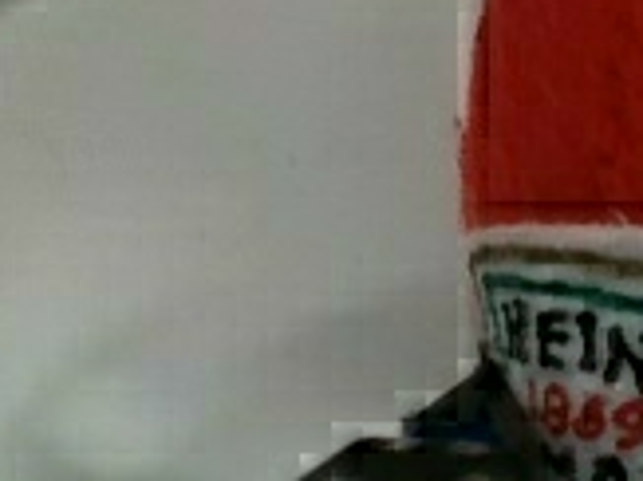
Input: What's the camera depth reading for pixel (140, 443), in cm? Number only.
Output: 26.0
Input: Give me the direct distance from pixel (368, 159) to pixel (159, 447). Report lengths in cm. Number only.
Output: 7.3
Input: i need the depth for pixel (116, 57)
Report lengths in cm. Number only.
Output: 26.8
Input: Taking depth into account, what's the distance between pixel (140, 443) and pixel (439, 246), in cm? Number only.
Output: 7.4
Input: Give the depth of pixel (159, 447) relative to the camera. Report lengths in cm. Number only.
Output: 25.8
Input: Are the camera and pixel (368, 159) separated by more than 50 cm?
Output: No.
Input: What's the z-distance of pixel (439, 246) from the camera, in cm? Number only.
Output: 24.8
